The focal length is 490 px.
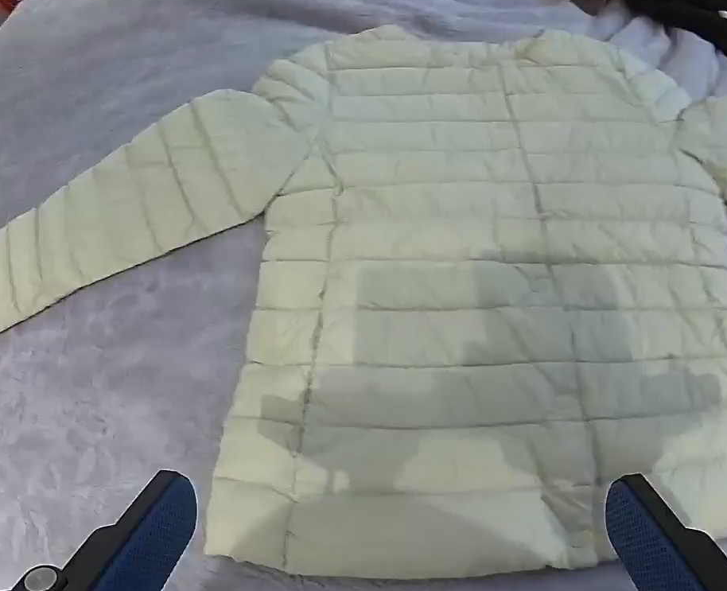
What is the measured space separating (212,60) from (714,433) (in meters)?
0.621

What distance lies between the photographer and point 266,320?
0.330 metres

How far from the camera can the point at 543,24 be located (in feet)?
1.732

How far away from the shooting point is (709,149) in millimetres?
368

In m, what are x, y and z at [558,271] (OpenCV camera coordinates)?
(0.137, -0.018, 0.328)

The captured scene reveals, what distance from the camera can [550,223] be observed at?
349 millimetres

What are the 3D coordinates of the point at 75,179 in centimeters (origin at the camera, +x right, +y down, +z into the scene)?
(-29.6, -12.3, 43.3)

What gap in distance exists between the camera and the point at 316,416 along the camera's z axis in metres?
0.283

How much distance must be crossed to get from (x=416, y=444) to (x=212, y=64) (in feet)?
1.622

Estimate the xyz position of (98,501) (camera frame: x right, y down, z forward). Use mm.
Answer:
(-191, 141, 290)

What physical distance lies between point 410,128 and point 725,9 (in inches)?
21.78

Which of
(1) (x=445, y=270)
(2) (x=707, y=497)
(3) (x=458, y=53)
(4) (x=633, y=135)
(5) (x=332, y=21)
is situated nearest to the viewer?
(2) (x=707, y=497)

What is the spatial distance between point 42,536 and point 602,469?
1.271 feet

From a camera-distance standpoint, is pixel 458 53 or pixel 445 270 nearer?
pixel 445 270

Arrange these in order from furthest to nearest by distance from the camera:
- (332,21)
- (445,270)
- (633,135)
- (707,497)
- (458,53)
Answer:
(332,21) → (458,53) → (633,135) → (445,270) → (707,497)

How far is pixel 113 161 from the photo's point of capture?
0.431 m

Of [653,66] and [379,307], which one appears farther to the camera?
[653,66]

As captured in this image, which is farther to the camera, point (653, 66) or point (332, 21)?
point (332, 21)

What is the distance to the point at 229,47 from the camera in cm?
54.1

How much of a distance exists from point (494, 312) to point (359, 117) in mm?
224

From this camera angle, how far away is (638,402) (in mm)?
270

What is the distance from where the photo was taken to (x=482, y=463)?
25.8 cm

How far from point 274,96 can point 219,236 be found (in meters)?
0.148
